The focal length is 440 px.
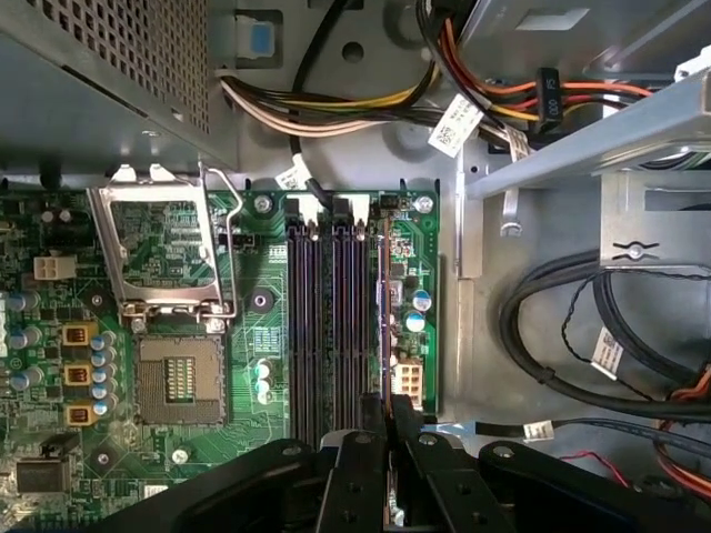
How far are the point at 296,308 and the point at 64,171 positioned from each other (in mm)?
121

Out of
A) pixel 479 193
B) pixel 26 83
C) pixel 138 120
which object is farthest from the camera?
pixel 479 193

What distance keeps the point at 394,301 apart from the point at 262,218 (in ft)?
0.229

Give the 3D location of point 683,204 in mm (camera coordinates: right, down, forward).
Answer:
(117, -24, 156)

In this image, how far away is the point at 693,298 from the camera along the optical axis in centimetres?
21.4

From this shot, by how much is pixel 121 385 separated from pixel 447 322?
0.507 ft

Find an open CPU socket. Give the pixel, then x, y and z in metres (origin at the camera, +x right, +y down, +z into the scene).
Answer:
(168, 289), at (-0.083, 0.008, 0.194)

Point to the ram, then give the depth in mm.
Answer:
(386,317), 195 mm

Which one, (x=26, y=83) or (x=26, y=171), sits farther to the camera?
(x=26, y=171)

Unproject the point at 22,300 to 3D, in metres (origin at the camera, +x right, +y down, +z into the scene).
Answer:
(-0.147, 0.013, 0.192)

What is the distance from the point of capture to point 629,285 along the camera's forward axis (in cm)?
21.1

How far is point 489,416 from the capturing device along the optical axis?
0.219 m

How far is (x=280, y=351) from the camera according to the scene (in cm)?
20.1

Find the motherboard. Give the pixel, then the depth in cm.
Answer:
(257,334), 20.0 cm

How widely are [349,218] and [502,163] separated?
0.077 metres

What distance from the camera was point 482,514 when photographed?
77mm

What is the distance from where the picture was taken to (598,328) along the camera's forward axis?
213mm

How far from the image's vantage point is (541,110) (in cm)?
17.0

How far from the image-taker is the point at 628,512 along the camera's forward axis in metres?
0.080

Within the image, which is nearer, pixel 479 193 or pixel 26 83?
pixel 26 83
